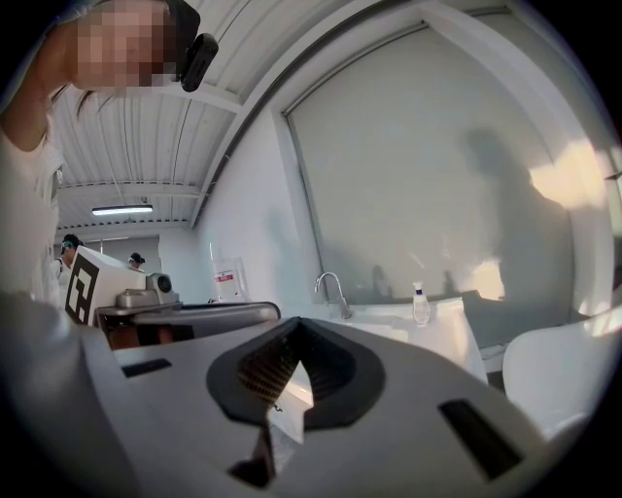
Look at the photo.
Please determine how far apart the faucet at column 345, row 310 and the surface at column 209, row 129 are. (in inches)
87 in
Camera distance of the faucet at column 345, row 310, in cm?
63 cm
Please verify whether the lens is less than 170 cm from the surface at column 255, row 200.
yes
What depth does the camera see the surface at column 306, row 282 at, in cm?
89 cm
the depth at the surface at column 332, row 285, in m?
0.93 m
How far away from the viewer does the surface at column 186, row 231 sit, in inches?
127 in
